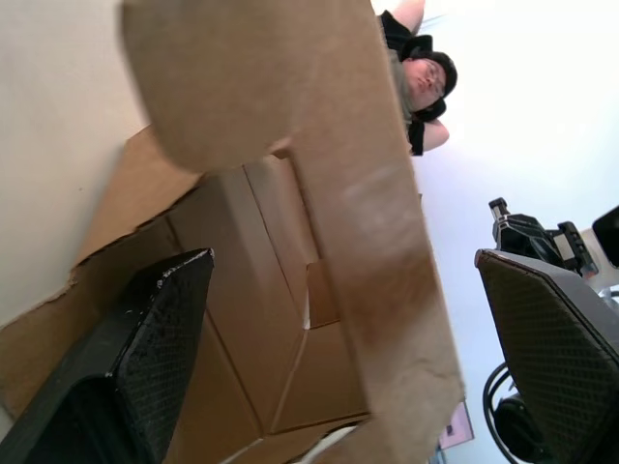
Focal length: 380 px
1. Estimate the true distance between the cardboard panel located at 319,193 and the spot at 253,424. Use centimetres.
Around 7.9 cm.
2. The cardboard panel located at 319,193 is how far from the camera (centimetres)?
About 7.2 cm.
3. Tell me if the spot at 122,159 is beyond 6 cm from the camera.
yes
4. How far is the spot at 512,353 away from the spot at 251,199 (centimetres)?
Close to 12.7 cm.
